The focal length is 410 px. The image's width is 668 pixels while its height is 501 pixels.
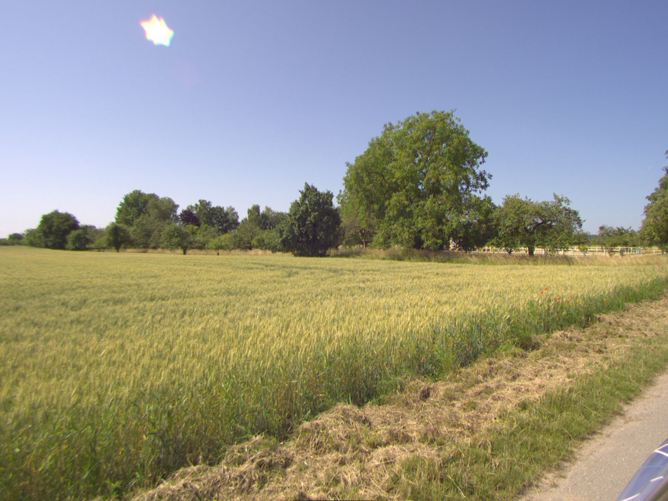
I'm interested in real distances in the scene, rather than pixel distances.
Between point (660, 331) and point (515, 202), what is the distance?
3029 cm

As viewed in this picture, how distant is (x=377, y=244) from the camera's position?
40.0m

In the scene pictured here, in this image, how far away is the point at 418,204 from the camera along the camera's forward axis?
137ft

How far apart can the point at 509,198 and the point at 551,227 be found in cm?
481

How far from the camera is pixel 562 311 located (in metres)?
7.83

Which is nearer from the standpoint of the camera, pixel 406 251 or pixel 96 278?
pixel 96 278

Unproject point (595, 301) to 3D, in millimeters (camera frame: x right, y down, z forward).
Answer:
(5793, 1077, 9166)

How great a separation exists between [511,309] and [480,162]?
123 feet

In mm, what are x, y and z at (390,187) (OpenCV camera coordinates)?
(5987, -6448, 43882)

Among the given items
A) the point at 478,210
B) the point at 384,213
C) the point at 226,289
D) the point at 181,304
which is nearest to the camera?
the point at 181,304

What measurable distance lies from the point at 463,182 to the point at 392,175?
8476 mm

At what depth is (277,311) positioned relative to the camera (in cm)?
763

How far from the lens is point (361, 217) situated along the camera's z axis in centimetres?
4441

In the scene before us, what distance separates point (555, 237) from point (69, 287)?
106 ft

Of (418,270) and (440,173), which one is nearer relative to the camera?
(418,270)

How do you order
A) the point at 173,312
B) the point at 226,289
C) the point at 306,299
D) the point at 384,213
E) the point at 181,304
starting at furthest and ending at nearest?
the point at 384,213 → the point at 226,289 → the point at 306,299 → the point at 181,304 → the point at 173,312

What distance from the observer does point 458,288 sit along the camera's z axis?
11.1 meters

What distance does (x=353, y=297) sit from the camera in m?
9.37

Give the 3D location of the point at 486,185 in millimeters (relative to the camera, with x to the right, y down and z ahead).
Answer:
(15343, -6285, 41607)

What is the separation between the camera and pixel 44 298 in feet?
34.5

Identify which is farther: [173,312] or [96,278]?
[96,278]

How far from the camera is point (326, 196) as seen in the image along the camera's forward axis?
45239 millimetres

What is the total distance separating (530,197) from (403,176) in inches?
439
